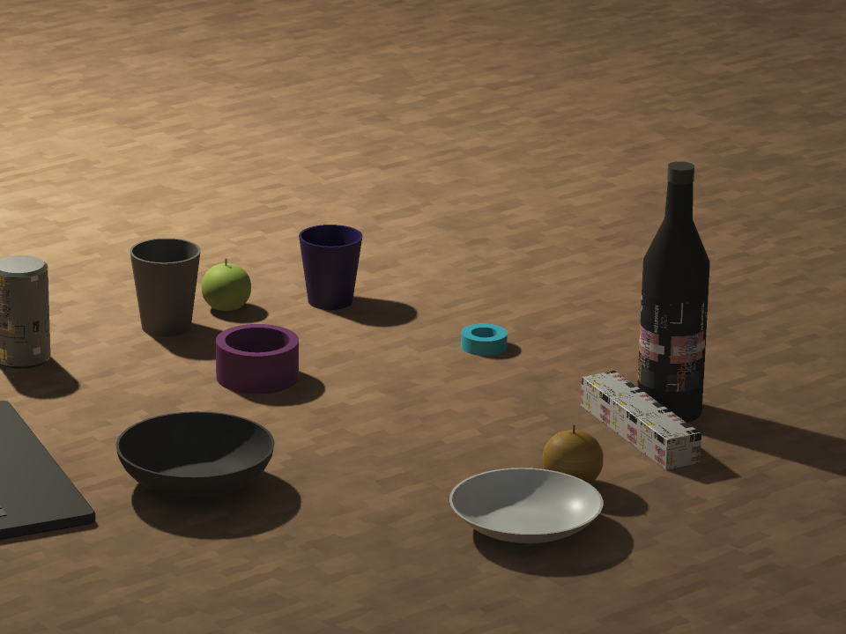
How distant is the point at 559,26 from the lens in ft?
16.76

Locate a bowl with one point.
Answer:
(526, 504)

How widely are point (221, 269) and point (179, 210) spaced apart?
368 millimetres

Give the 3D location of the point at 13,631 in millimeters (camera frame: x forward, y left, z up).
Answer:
(3202, 408, -314)

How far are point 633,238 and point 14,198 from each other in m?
0.84

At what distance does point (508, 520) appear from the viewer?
3.44 meters

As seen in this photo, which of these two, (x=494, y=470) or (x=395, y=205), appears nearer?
(x=494, y=470)

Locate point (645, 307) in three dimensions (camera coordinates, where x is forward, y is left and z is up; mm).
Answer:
(3662, -253, 11)

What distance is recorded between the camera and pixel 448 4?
5210 mm

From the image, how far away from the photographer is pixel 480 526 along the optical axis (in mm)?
3370

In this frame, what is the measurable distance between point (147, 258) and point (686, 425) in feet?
2.43

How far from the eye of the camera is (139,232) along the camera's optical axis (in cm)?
423.7

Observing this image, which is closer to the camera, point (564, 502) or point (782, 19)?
point (564, 502)

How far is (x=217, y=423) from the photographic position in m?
3.59

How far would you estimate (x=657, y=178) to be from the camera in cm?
446.1

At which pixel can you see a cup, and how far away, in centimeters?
(330, 264), 396.4 centimeters

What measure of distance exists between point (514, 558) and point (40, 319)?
738mm

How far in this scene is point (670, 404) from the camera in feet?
12.09

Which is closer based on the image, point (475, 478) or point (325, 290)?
point (475, 478)
